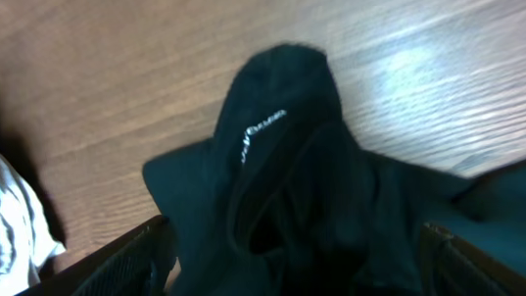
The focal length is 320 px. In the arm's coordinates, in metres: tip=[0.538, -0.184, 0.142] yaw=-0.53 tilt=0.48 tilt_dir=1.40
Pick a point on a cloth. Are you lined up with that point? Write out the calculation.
Cloth: pixel (19, 245)
Spot straight below the gripper: (326, 170)
Gap right in the image: about -0.256 m
Gap up in the image: about -0.076 m
Image right, in the arm's axes = (cos(yaw), sin(yaw)) = (cos(-0.53), sin(-0.53)) = (0.863, -0.506)
Image up, in the arm's axes = (-sin(yaw), cos(yaw)) = (0.506, 0.863)
Move = gap right * image right + gap up * image up = -0.256 * (0.863, -0.506) + (-0.076) * (0.506, 0.863) = (-0.259, 0.064) m
Target = tip + move = (0.538, -0.184) + (-0.259, 0.064) = (0.279, -0.120) m
Length of the move = sqrt((-0.259)^2 + 0.064^2) = 0.267 m
Lined up (within 0.02 m)? 0.267 >= 0.02, so no
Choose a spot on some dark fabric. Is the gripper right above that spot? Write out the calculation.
Dark fabric: pixel (339, 240)
Spot straight below the gripper: (326, 170)
Gap right in the image: about 0.009 m
Gap up in the image: about -0.048 m
Image right, in the arm's axes = (cos(yaw), sin(yaw)) = (cos(-0.53), sin(-0.53)) = (0.863, -0.506)
Image up, in the arm's axes = (-sin(yaw), cos(yaw)) = (0.506, 0.863)
Move = gap right * image right + gap up * image up = 0.009 * (0.863, -0.506) + (-0.048) * (0.506, 0.863) = (-0.017, -0.046) m
Target = tip + move = (0.538, -0.184) + (-0.017, -0.046) = (0.521, -0.230) m
Length of the move = sqrt((-0.017)^2 + (-0.046)^2) = 0.049 m
Lined up (within 0.02 m)? 0.049 >= 0.02, so no
